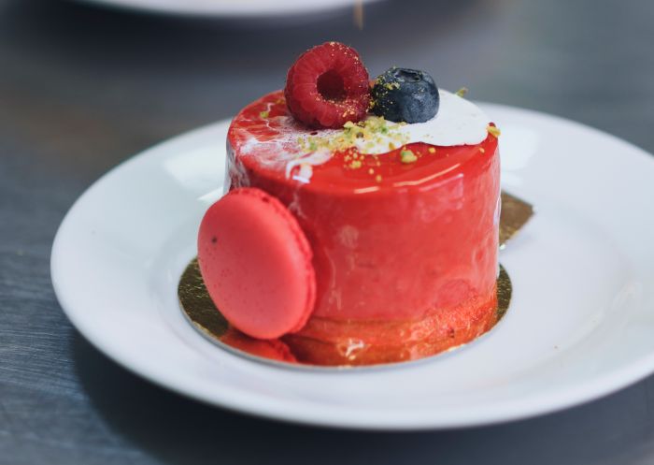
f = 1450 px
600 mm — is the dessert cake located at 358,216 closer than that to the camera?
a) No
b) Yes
b

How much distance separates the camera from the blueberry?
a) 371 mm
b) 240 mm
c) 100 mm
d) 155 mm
a

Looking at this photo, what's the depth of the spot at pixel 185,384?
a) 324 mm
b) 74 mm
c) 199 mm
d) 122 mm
a

